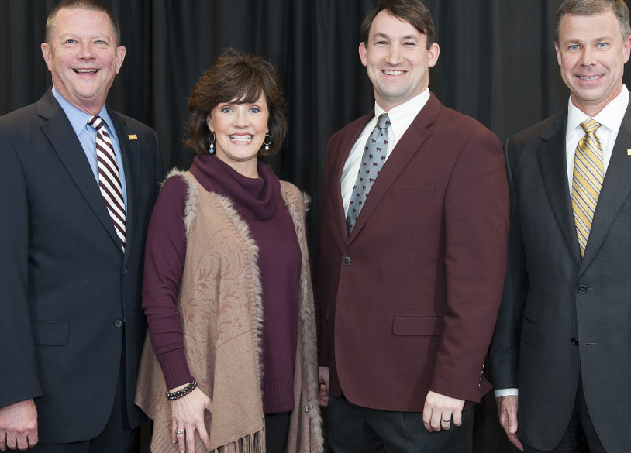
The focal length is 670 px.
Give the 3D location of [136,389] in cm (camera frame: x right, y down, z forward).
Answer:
(-55, 50, 207)

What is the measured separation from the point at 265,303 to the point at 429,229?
54 centimetres

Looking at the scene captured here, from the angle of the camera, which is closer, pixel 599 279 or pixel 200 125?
pixel 599 279

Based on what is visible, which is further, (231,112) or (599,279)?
(231,112)

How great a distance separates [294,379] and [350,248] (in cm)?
47

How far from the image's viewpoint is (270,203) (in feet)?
6.88

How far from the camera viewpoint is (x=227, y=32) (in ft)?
9.76

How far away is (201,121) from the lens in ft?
7.17

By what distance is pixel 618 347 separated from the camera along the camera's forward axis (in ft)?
5.79

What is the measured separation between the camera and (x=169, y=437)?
6.40 ft

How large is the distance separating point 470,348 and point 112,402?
1055mm

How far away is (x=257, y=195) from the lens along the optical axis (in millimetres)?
2070

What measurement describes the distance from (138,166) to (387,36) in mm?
890

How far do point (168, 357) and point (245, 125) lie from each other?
0.74m

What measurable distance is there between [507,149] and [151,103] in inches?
63.1

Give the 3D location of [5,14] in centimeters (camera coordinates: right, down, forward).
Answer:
(-132, -90, 295)

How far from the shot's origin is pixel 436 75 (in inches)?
117

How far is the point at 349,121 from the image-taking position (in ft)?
9.86

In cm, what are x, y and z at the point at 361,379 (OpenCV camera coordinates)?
(13, 45, 192)

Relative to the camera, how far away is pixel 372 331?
75.2 inches
